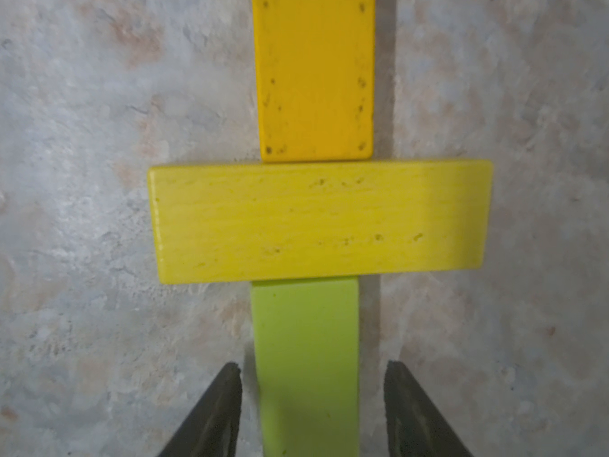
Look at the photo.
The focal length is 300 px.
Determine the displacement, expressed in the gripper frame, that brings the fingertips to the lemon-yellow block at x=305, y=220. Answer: left by 0.3 cm, up by 4.6 cm and forward by 1.0 cm
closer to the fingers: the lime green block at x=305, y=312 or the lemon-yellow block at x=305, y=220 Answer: lime green block
